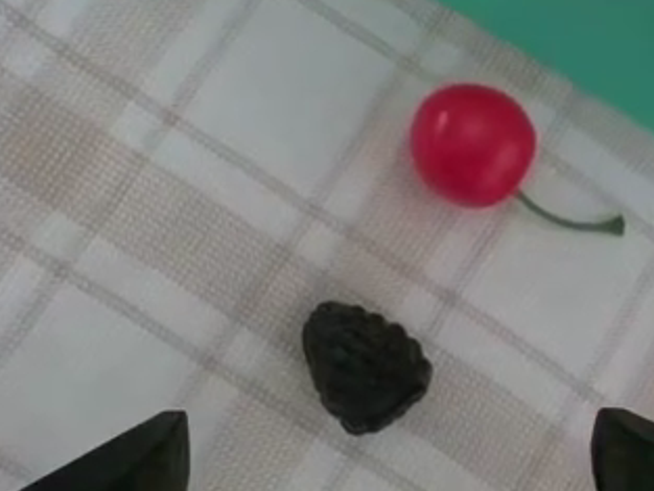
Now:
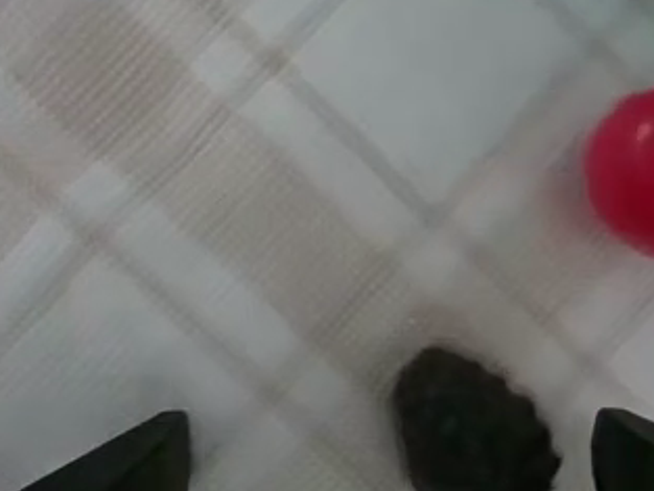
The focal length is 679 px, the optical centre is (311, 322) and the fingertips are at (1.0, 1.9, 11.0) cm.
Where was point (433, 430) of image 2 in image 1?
[329, 360]
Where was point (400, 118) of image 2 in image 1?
[273, 141]
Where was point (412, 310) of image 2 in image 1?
[309, 280]
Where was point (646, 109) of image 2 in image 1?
[441, 104]
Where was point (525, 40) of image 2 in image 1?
[354, 69]
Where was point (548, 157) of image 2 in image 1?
[388, 150]
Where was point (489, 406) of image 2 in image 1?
[370, 334]
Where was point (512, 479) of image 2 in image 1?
[392, 383]
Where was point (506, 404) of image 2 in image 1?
[383, 330]
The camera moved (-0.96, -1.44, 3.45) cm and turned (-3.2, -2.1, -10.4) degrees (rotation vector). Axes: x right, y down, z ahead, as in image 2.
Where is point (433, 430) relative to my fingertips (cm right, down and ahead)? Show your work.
Same point in image 1: (329, 360)
Lens distortion: small
Without the rotation = (329, 360) rotated by (3.2, 2.1, 10.4) degrees = (350, 327)
Disparity in y = 327 - 430 = -103 px
Pixels from centre = 327 - 322 = 5 px
Depth = (focal length * move down - pixels from centre * move ahead) / disparity = (679 * (-1.44) - 5 * 3.45) / (-103) = (-977.76 - 17.25) / (-103) = -995.01 / (-103) = 9.7 cm
Right of the camera = (x - centre x) * depth / focal length = (433 - 311) * 9.7 / 679 = 1.7 cm
Down from the camera = (y - centre y) * depth / focal length = (430 - 322) * 9.7 / 679 = 1.5 cm
From the fingertips = (right, down, depth) - fingertips = (1.7, 1.5, 9.7) - (1.0, 1.9, 11.0) = (0.7, -0.4, -1.3) cm
Would the fingertips close on that exact spot? yes
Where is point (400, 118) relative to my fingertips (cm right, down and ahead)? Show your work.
Same point in image 1: (273, 141)
Lens distortion: small
Without the rotation = (273, 141) rotated by (3.2, 2.1, 10.4) degrees = (335, 98)
Disparity in x = 335 - 400 = -65 px
Pixels from centre = 335 - 311 = 24 px
Depth = (focal length * move right - pixels from centre * move ahead) / disparity = (679 * (-0.96) - 24 * 3.45) / (-65) = (-651.84 - 82.8) / (-65) = -734.64 / (-65) = 11.3 cm
Right of the camera = (x - centre x) * depth / focal length = (400 - 311) * 11.3 / 679 = 1.5 cm
Down from the camera = (y - centre y) * depth / focal length = (118 - 322) * 11.3 / 679 = -3.4 cm
From the fingertips = (right, down, depth) - fingertips = (1.5, -3.4, 11.3) - (1.0, 1.9, 11.0) = (0.5, -5.3, 0.3) cm
Would the fingertips close on that exact spot? no
